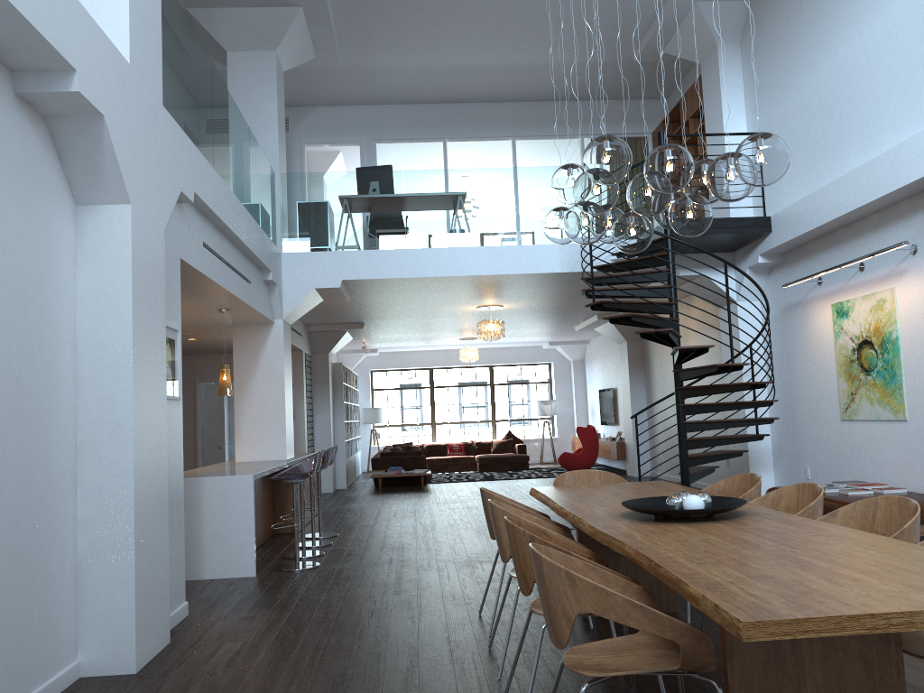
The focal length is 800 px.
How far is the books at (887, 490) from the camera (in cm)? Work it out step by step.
Edges: (872, 490), (907, 491)
Actual size ≈ 30.7 cm
Size in the image = √((907 - 872)² + (491 - 490)²) = 35 px
Distance = focal length × actual size / size in the image = 800 × 30.7 / 35 = 701.7 cm
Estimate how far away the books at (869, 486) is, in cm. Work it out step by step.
Edges: (845, 485), (887, 486)
Actual size ≈ 38.6 cm
Size in the image = √((887 - 845)² + (486 - 485)²) = 42 px
Distance = focal length × actual size / size in the image = 800 × 38.6 / 42 = 735.2 cm
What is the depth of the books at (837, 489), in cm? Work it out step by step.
Edges: (824, 490), (851, 488)
Actual size ≈ 24.4 cm
Size in the image = √((851 - 824)² + (490 - 488)²) = 27 px
Distance = focal length × actual size / size in the image = 800 × 24.4 / 27 = 723.0 cm
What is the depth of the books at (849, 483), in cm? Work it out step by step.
Edges: (831, 483), (866, 483)
Actual size ≈ 33.5 cm
Size in the image = 866 - 831 = 35 px
Distance = focal length × actual size / size in the image = 800 × 33.5 / 35 = 765.7 cm
